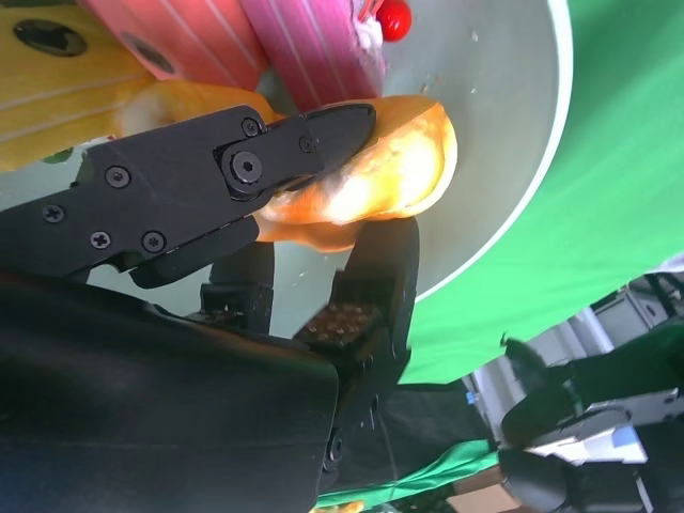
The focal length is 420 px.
[request] Which of these is closer to the viewer: the point at 618,28 or the point at 341,42?
a: the point at 341,42
b: the point at 618,28
[reply] a: the point at 341,42
[request] Of the point at 527,312 and the point at 309,49, which is a longer way from the camera?
a: the point at 309,49
b: the point at 527,312
[reply] b: the point at 527,312
[request] Report the depth value at the point at 113,201.
a: 0.167 m
b: 0.086 m
c: 0.044 m
d: 0.324 m
[reply] b: 0.086 m
[request] Which of the point at 439,353 or the point at 355,49 is the shorter distance from the camera?
a: the point at 355,49
b: the point at 439,353
[reply] a: the point at 355,49
[request] How far from the point at 618,28 is the point at 527,312?
a: 1.484 m
b: 0.728 m
c: 0.357 m
[reply] c: 0.357 m
